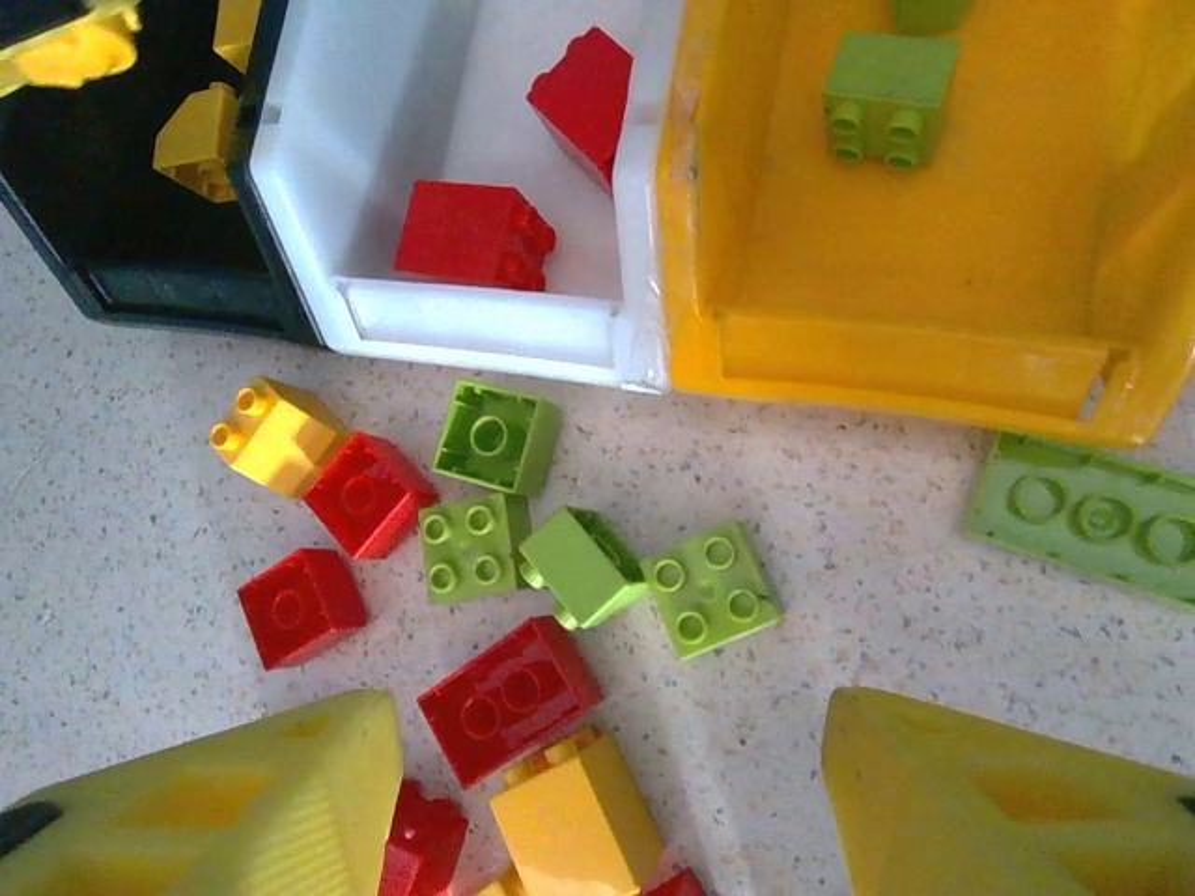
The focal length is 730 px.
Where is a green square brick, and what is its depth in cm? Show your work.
Position in the image: (716, 598)
Endpoints: (659, 611), (761, 569)
Size in the image = √((761 - 659)² + (611 - 569)²) = 110 px
True size ≈ 3.2 cm
Depth = focal length × true size / size in the image = 730 × 3.2 / 110 = 21.2 cm
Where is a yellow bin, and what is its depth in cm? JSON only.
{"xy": [1005, 284], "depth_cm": 21.2}
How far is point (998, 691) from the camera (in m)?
0.202
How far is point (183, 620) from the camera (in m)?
0.292
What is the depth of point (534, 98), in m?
0.234
